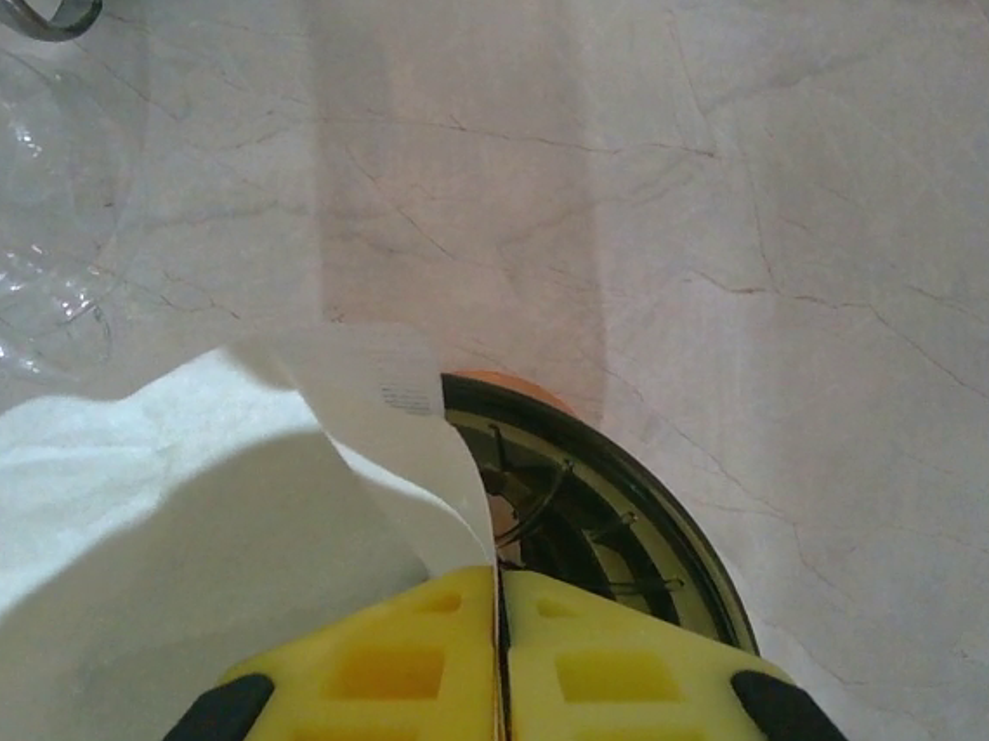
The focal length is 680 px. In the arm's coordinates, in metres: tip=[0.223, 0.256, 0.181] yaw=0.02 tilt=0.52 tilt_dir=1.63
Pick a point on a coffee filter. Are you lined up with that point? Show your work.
Coffee filter: pixel (203, 483)
Where the gripper would land: (508, 467)
Error right in the image ≈ -0.037 m
Error up in the image ≈ 0.018 m (measured in the arm's xy plane; from this camera angle, the point appears below the landing spot)
Image right, in the arm's axes = (cos(yaw), sin(yaw)) = (cos(0.02), sin(0.02)) = (1.000, 0.020)
Image up, in the arm's axes = (-sin(yaw), cos(yaw)) = (-0.020, 1.000)
Move = error right * image right + error up * image up = -0.037 * (1.000, 0.020) + 0.018 * (-0.020, 1.000) = (-0.037, 0.017) m
Target = tip + move = (0.223, 0.256) + (-0.037, 0.017) = (0.186, 0.273) m
Length of the move = sqrt((-0.037)^2 + 0.017^2) = 0.041 m
Lined up (within 0.02 m)? 0.041 >= 0.02, so no
